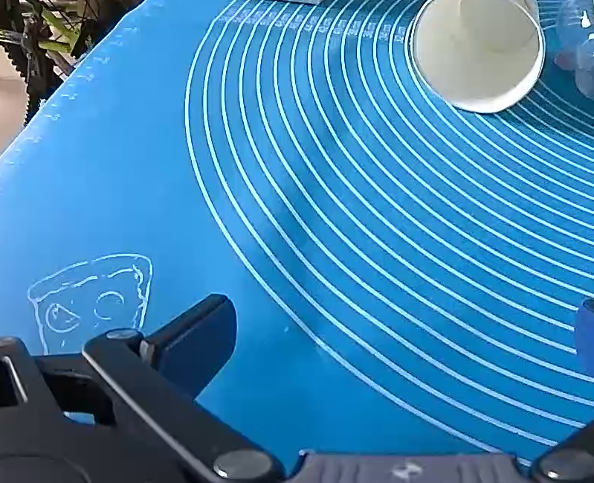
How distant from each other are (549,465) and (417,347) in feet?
0.419

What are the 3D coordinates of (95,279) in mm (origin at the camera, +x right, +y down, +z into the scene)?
(-81, 16, 212)

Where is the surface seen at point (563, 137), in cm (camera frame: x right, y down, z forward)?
(13.8, -5.3, 26.3)

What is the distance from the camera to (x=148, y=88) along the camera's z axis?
0.975ft

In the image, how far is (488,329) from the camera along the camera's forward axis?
0.627 ft

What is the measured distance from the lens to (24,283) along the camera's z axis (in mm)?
211

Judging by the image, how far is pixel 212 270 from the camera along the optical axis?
214 mm

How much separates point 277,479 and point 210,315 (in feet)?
0.243

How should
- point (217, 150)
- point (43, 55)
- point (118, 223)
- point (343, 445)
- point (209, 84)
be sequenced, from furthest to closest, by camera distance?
1. point (43, 55)
2. point (209, 84)
3. point (217, 150)
4. point (118, 223)
5. point (343, 445)

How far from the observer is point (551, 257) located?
21.0 centimetres

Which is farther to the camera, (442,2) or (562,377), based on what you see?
(442,2)

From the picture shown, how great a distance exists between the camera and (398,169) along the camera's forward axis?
0.249m

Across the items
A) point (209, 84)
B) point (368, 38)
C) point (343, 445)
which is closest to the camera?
point (343, 445)

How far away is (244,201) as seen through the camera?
238mm

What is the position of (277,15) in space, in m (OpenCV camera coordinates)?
(-0.017, -0.149, 0.351)

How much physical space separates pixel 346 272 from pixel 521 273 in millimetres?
69

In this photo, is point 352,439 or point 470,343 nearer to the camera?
point 352,439

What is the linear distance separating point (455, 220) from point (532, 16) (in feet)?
0.365

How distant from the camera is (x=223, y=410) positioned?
0.175 metres

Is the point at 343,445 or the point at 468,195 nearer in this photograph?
the point at 343,445

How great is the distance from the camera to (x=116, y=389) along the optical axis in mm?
87

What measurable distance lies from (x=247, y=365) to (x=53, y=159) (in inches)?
6.00

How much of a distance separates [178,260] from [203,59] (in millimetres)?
150
